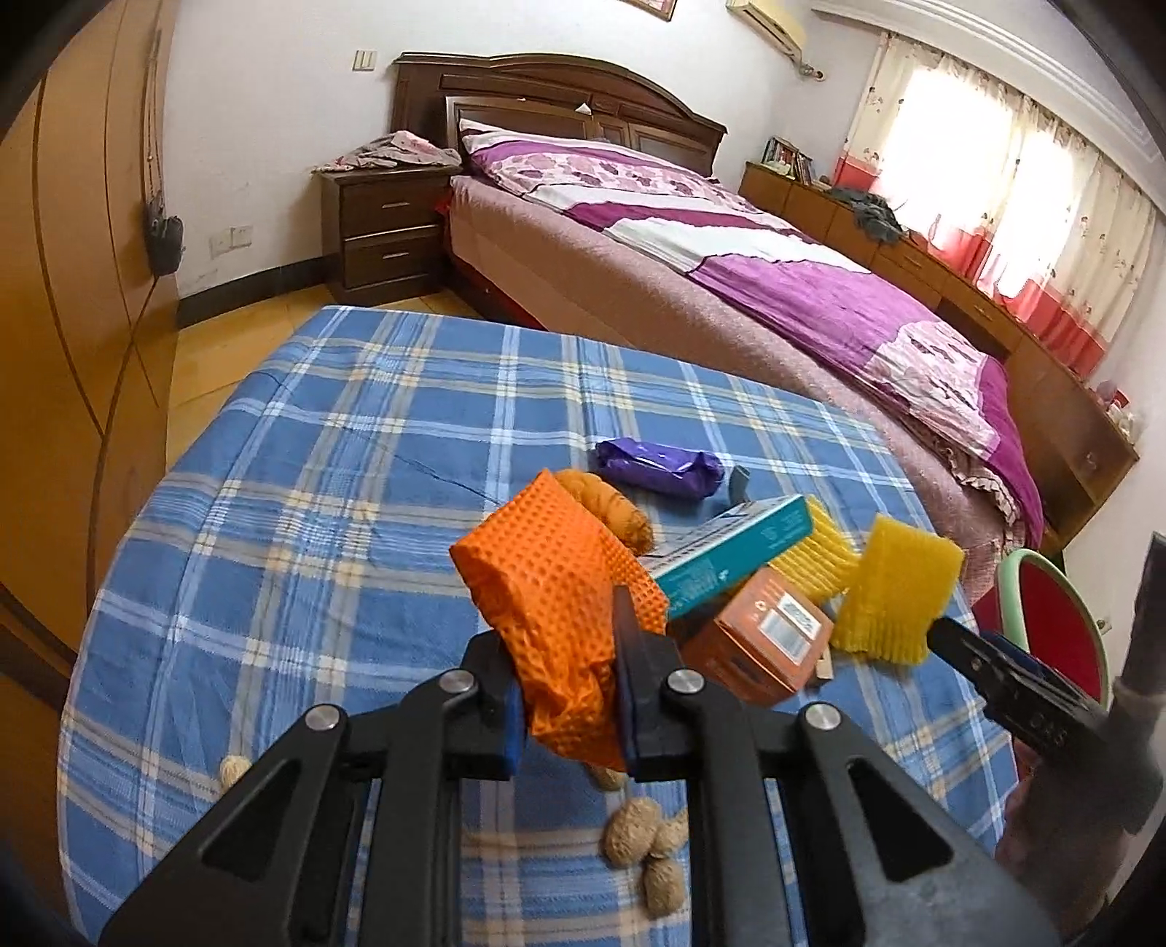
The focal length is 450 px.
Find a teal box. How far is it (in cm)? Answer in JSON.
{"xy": [694, 567], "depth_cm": 16.4}
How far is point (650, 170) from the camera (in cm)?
167.4
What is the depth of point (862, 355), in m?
0.689
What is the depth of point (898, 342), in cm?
85.0
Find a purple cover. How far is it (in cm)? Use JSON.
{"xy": [815, 297], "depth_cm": 84.5}
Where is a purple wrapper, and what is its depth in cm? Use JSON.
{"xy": [662, 468], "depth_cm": 24.6}
